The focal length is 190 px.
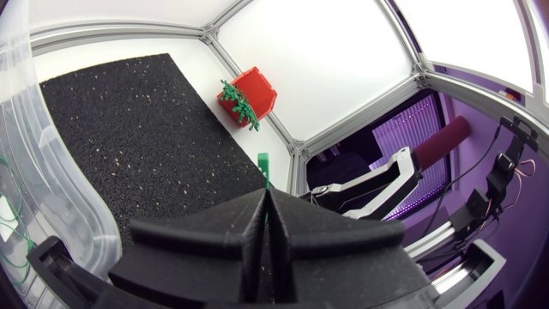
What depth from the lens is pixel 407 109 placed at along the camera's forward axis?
219.6 cm

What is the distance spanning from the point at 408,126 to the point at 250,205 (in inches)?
120.31

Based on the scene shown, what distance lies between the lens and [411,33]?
57.3cm

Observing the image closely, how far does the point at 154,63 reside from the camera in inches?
15.70

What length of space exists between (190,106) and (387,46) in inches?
32.52

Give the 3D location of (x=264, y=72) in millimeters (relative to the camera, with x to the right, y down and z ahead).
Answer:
(-8, -297, 824)

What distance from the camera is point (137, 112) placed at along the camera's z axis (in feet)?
0.982

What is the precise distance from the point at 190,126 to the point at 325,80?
0.619 metres

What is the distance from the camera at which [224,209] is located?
62 mm

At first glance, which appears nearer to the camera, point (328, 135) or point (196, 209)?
point (196, 209)

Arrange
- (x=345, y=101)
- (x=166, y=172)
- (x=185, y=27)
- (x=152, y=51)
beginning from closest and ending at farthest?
1. (x=166, y=172)
2. (x=152, y=51)
3. (x=185, y=27)
4. (x=345, y=101)

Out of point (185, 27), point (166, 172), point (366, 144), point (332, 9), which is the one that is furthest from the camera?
point (366, 144)

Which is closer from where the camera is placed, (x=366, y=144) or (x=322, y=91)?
(x=322, y=91)

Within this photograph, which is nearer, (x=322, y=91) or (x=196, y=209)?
(x=196, y=209)

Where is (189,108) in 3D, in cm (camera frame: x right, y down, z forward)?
(-18.6, -7.5, 43.9)

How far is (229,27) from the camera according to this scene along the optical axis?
0.757m

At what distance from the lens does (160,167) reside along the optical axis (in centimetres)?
29.2

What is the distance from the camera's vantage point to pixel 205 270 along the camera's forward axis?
1.26 inches

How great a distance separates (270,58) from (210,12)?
0.331 metres

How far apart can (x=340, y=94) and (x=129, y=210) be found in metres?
0.847

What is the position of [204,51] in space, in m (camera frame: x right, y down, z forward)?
(-0.252, -0.358, 0.708)

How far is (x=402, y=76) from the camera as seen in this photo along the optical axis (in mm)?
708

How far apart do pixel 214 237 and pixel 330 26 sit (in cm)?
86.8
